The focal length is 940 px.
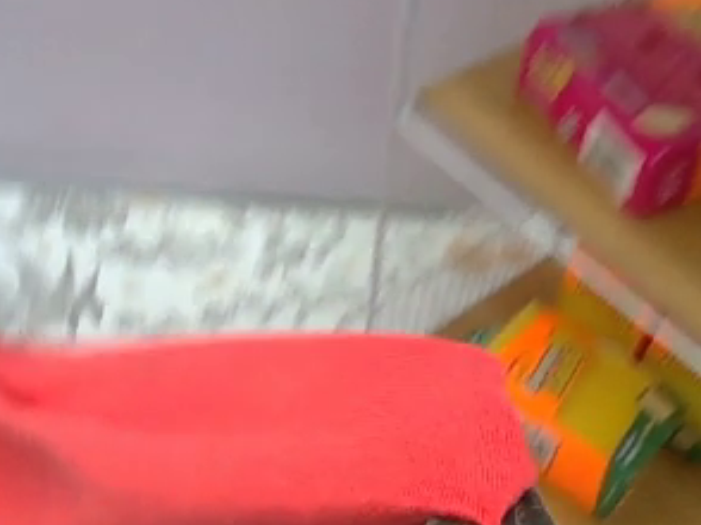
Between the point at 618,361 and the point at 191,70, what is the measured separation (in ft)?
1.21

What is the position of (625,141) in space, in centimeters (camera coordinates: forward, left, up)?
(41.9, -12.4, 5.5)

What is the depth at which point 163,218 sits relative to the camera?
76.3 cm

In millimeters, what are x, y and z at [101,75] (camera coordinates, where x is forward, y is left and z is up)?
(726, 174, 131)

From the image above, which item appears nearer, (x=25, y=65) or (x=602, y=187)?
(x=602, y=187)

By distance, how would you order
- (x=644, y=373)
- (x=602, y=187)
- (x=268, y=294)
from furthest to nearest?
(x=268, y=294) → (x=644, y=373) → (x=602, y=187)

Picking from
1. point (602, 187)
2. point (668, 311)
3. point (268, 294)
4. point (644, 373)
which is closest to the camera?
point (668, 311)

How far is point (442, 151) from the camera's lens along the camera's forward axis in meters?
0.48

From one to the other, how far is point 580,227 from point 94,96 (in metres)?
0.44

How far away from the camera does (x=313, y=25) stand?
2.228 ft

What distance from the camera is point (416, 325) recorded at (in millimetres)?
703

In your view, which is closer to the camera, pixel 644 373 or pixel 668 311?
pixel 668 311

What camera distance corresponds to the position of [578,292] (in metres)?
0.63

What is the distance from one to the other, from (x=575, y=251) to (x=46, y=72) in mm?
453

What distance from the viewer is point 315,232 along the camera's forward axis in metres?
0.76

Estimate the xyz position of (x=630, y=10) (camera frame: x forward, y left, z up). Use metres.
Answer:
(0.475, -0.142, 0.127)

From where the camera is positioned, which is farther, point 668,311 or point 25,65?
point 25,65

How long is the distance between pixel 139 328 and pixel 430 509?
1.924ft

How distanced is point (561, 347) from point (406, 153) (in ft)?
0.76

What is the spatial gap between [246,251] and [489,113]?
0.31 m

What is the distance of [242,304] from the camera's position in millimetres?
711

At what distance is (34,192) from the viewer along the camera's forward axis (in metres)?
0.78

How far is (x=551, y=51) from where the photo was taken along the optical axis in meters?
0.45
